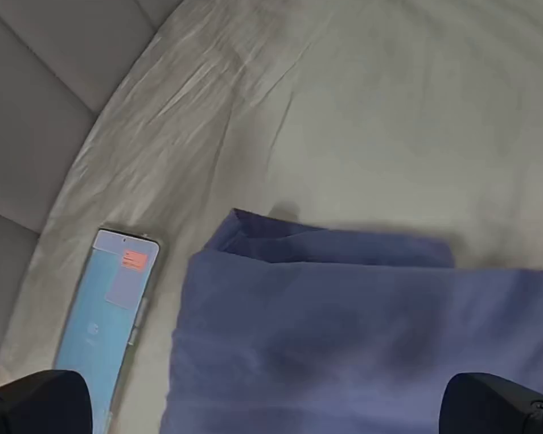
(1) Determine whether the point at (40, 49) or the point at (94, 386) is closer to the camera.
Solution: The point at (94, 386).
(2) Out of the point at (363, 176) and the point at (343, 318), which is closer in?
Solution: The point at (343, 318).
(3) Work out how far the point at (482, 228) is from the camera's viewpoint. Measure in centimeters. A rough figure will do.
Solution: 17cm.
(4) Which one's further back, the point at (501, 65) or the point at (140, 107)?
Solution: The point at (140, 107).
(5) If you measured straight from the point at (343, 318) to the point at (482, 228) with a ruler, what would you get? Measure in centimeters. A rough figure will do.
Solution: 10cm.
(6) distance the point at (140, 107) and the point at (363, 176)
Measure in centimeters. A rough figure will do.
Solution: 27cm.
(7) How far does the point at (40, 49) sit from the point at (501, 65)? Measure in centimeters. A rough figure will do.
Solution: 44cm.
